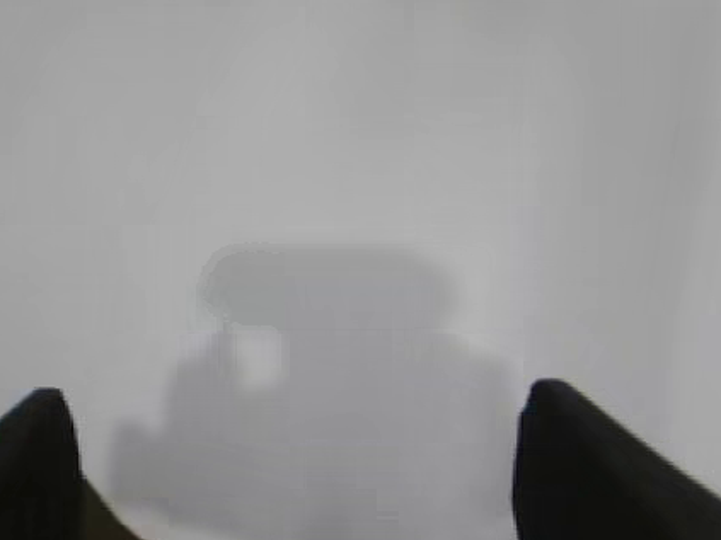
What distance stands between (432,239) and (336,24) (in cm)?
9.9

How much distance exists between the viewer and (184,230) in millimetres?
305

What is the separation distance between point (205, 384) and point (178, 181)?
0.258 ft

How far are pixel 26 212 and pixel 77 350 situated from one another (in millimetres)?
58

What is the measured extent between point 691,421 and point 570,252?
69 mm

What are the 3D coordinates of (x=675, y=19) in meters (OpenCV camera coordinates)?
(0.124, -0.099, 0.341)

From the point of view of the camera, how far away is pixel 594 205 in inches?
12.32

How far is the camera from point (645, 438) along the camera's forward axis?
11.21 inches

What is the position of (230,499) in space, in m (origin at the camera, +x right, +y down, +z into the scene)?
(-0.043, 0.076, 0.273)

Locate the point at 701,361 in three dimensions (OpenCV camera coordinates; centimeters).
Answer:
(11.5, 3.1, 29.4)

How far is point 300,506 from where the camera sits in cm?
27.3

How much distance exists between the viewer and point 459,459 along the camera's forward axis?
0.280m

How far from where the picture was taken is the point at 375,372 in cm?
28.9

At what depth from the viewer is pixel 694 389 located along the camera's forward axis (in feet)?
0.953

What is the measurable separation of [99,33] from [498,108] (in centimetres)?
16.1

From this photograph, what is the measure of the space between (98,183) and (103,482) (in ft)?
0.362

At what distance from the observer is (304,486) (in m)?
0.275

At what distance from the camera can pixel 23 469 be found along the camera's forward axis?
9.6 centimetres
